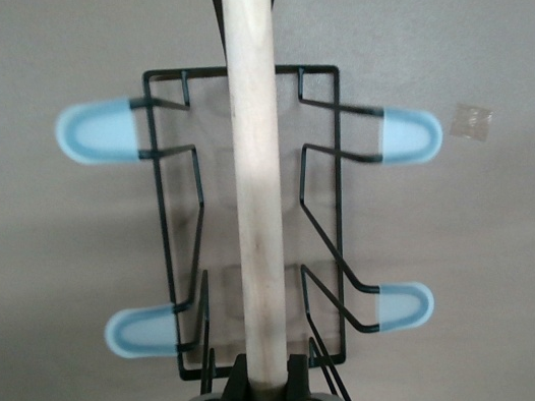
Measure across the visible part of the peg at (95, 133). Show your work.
Physical span ≈ 2.5 cm
Opposite edges: (56, 138), (135, 129)
Span in pixels = √((135 - 56)² + (138 - 129)²) = 80 px
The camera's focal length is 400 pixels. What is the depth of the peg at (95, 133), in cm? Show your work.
Distance = focal length × physical span / span in pixels = 400 × 2.5 / 80 = 12.5 cm
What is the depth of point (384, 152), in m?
0.143
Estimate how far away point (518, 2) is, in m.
0.284
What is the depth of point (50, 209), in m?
0.287
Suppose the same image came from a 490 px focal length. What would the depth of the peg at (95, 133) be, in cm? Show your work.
Distance = focal length × physical span / span in pixels = 490 × 2.5 / 80 = 15.3 cm
